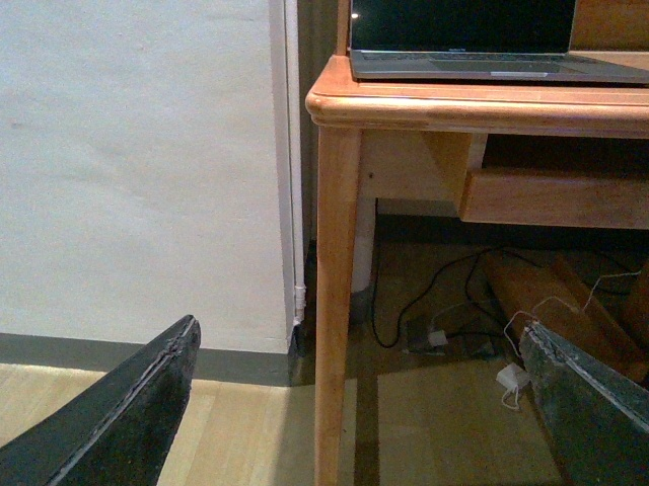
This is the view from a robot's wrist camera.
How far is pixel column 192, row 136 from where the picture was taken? Close to 0.673 m.
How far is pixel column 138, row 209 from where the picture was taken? Close to 0.750 m.
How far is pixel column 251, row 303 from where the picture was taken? Close to 0.862 m.
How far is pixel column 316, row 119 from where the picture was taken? Close to 0.339 m.
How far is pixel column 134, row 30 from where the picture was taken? Close to 0.590 m.
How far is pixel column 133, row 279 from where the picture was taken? Close to 0.841 m.
